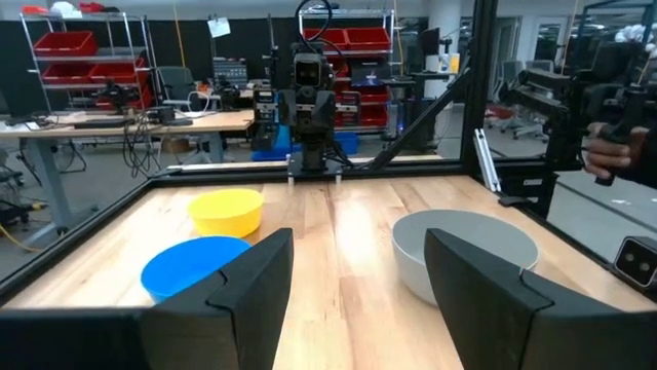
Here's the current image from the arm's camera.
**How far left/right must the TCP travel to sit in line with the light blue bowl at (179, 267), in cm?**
Roughly 19.5 centimeters left.

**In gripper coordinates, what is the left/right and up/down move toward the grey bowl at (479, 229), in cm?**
Move the gripper 18.2 centimeters right and 14.2 centimeters down.

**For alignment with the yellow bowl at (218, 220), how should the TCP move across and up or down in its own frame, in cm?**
Move 18.2 centimeters left and 16.1 centimeters down.

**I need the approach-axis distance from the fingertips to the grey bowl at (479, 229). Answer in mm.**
291 millimeters ahead.

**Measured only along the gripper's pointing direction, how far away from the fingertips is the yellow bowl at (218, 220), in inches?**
Something like 14.0 inches.

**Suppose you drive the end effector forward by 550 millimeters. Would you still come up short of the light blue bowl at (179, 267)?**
no

